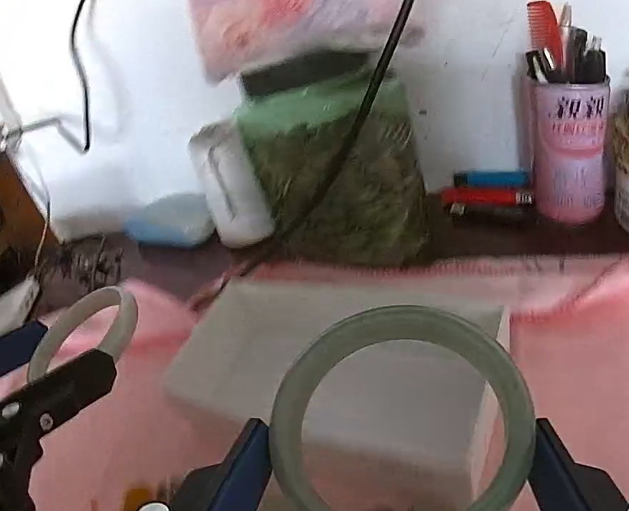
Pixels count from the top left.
The distance from the camera to the spot at (209, 350) comes out to 0.281 meters.
The image puts the spot at (401, 22) at a depth of 0.207 meters.
The distance from the camera to the spot at (530, 198) is 0.346 meters.
The spot at (274, 301) is at a depth of 0.292 meters.
From where the picture was taken, the spot at (182, 179) is about 0.511 meters away.
The range from the camera to the spot at (530, 325) is 0.241 meters.
In camera coordinates, the spot at (518, 24) has a depth of 0.287 meters.
